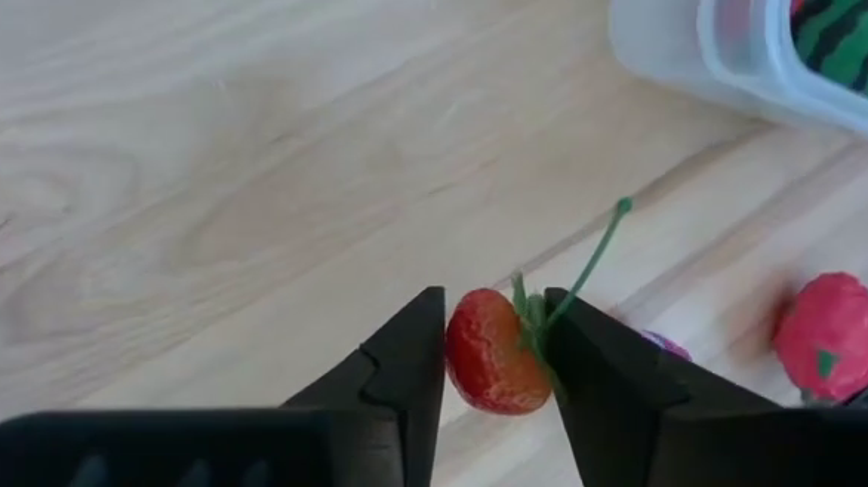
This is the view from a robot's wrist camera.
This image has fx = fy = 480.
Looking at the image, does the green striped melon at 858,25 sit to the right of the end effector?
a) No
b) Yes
b)
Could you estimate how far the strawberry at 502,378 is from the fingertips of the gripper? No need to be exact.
2 cm
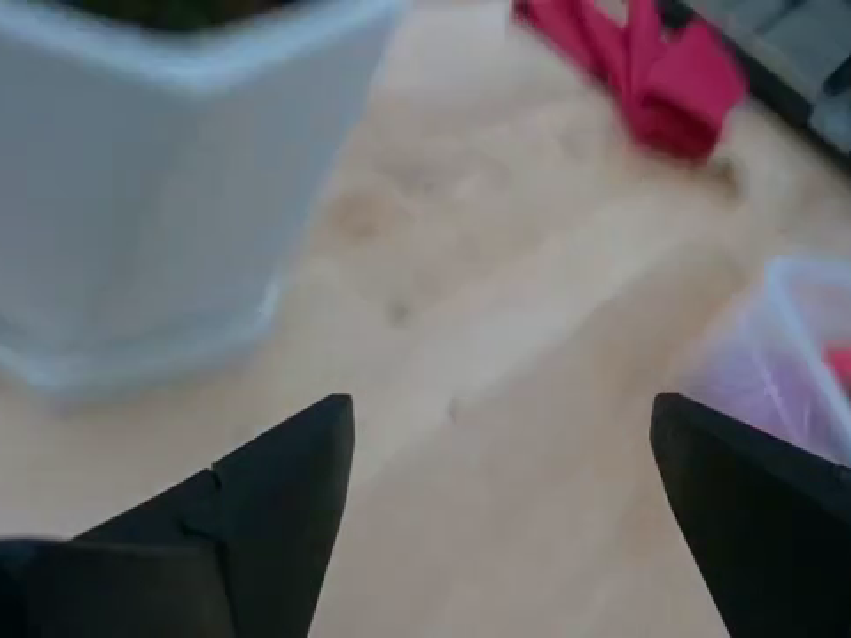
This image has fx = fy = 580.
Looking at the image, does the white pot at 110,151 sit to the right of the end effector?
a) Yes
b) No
b)
